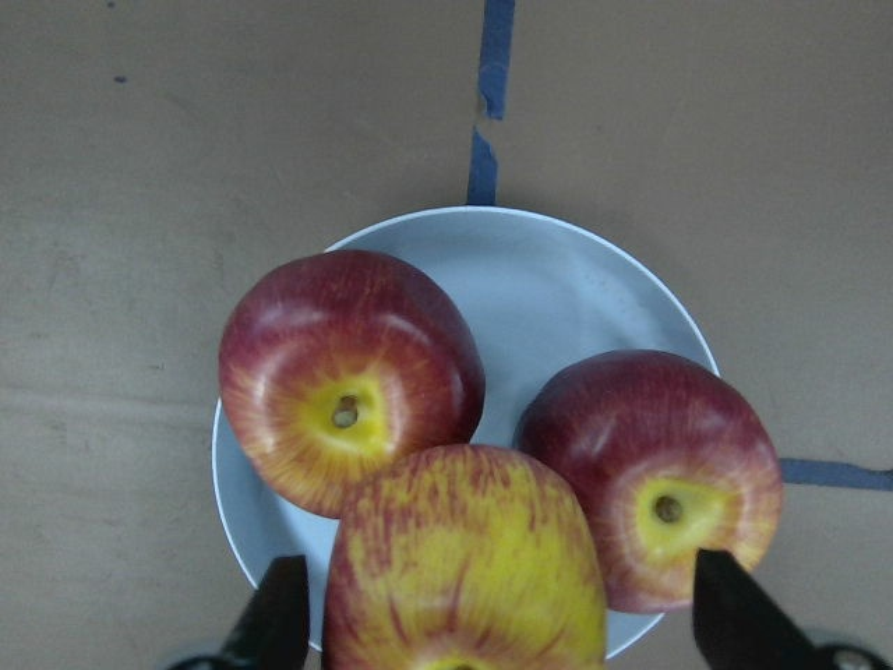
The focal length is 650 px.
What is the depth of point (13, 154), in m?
0.226
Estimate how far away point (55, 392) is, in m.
0.243
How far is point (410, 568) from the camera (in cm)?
12.2
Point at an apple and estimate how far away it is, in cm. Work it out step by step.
Position in the image: (352, 370)
Edge pixels: (235, 434), (453, 305)
Apparent size = sqrt((453 - 235)^2 + (434 - 305)^2) = 253 px
True size ≈ 7.0 cm
Distance from the camera = focal length * true size / apparent size = 650 * 7.0 / 253 = 18.0 cm
